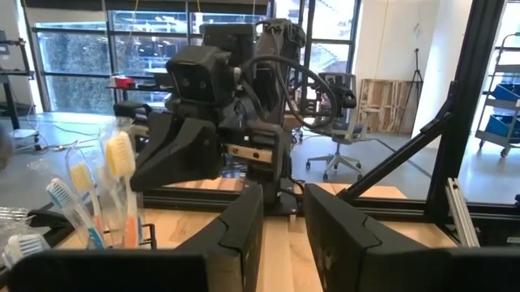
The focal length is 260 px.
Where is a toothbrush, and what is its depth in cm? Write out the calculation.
Pixel: (62, 195)
Endpoints: (50, 183), (102, 240)
Size in pixels = sqrt((102 - 50)^2 + (240 - 183)^2) = 77 px
Actual size: about 8.4 cm
Depth = focal length * actual size / size in pixels = 260 * 8.4 / 77 = 28.4 cm
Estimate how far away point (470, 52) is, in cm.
46.1
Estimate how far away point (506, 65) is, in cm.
371.0
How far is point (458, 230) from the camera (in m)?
0.489
